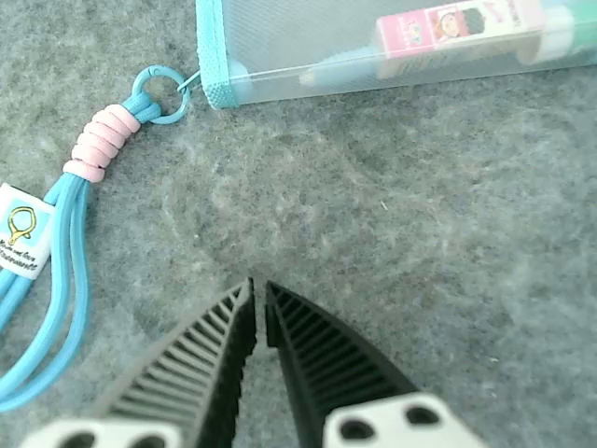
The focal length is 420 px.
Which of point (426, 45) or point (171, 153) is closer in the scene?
point (426, 45)

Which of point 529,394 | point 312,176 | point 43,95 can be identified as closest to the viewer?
point 529,394

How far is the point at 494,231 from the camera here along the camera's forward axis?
0.154m

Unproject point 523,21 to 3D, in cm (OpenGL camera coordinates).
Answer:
(8.0, 7.3, -14.9)

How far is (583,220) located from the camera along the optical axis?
0.153 m

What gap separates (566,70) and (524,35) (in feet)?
0.114

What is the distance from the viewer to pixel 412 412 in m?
0.076

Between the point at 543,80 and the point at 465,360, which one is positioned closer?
the point at 465,360

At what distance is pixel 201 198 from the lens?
6.56 inches

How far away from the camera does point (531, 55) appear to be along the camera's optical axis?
0.161 meters

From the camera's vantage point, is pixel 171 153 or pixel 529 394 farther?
pixel 171 153

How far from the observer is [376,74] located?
16.8 cm

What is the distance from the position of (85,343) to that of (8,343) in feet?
0.099

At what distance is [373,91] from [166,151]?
0.293 ft

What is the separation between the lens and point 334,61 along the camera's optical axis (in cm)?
16.4

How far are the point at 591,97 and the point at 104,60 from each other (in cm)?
20.8

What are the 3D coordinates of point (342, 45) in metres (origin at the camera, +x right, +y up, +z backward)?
(0.020, 0.078, -0.183)

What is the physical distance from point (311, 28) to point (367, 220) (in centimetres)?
9.3

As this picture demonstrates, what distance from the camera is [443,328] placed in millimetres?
145

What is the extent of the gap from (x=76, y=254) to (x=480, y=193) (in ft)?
0.506

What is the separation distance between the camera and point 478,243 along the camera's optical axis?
153mm

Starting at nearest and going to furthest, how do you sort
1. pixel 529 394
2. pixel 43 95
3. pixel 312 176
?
pixel 529 394, pixel 312 176, pixel 43 95

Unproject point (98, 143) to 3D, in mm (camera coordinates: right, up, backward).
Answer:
(-78, 32, -165)
